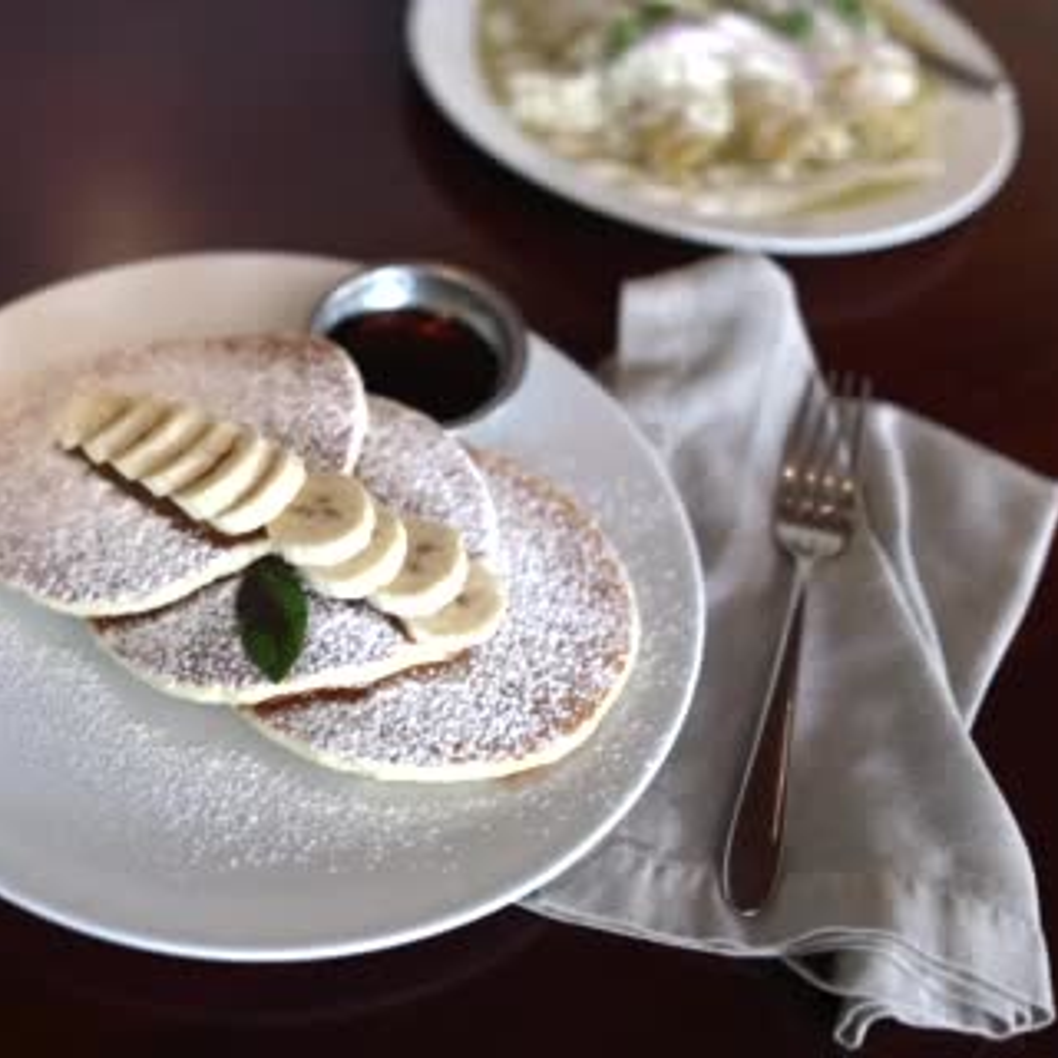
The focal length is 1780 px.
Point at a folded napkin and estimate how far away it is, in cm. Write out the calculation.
Location: (864, 679)
Opposite edges: (745, 256), (897, 1016)
Size in pixels = sqrt((897 - 745)^2 + (1016 - 256)^2) = 775 px
True size: about 24.9 cm
Distance from the camera = focal length * true size / size in pixels = 1780 * 24.9 / 775 = 57.2 cm
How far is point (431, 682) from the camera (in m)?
0.54
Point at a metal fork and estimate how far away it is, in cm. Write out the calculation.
Location: (808, 547)
Opposite edges: (742, 910), (841, 375)
Size in pixels = sqrt((841 - 742)^2 + (910 - 375)^2) = 544 px
True size: about 19.1 cm
Distance from the camera = focal length * true size / size in pixels = 1780 * 19.1 / 544 = 62.5 cm
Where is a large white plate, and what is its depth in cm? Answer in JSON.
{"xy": [153, 758], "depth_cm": 53.9}
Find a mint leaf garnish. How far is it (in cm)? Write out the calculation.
Location: (272, 616)
Opposite edges: (269, 560), (279, 682)
Size in pixels = sqrt((279 - 269)^2 + (682 - 560)^2) = 122 px
True size: about 3.7 cm
Distance from the camera = focal length * true size / size in pixels = 1780 * 3.7 / 122 = 54.0 cm
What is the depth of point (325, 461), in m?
0.58
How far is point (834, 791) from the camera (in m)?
0.55
